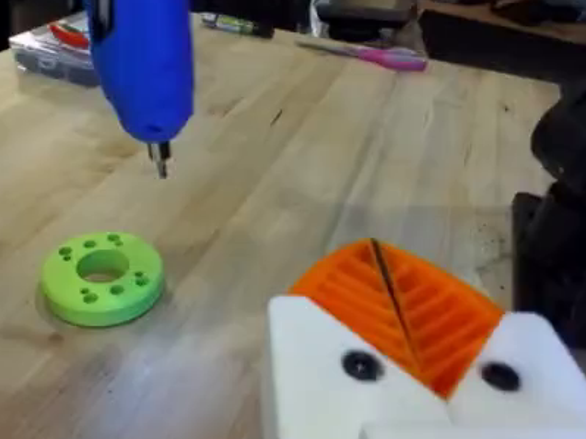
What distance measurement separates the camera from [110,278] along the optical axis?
0.394 meters

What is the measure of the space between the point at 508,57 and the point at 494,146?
52.15 inches

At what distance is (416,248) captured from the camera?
485 mm

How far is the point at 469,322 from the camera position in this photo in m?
0.135

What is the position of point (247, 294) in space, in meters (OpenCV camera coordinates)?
(-0.035, 0.058, 0.409)

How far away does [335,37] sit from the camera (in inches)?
60.57

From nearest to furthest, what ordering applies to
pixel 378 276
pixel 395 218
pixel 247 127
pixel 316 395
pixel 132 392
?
pixel 316 395, pixel 378 276, pixel 132 392, pixel 395 218, pixel 247 127

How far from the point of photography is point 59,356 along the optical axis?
0.335m

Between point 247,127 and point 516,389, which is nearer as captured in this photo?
point 516,389

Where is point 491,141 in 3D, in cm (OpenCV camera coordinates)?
(24.1, -9.5, 68.5)

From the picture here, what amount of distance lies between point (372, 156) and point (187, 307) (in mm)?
314

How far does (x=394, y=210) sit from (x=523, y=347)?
0.410m

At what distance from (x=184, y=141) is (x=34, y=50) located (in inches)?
10.46

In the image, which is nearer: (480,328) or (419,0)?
(480,328)

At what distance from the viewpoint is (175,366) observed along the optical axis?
343 mm

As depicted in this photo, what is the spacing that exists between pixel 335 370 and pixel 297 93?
66.6 cm

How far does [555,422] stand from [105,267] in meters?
0.350

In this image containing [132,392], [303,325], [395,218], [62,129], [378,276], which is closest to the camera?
[303,325]

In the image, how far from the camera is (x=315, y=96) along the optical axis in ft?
2.433

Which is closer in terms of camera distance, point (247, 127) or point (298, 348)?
point (298, 348)

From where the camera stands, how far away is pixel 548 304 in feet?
1.375

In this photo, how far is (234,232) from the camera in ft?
1.539

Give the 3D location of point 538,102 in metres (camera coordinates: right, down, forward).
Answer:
(0.349, -0.168, 0.811)
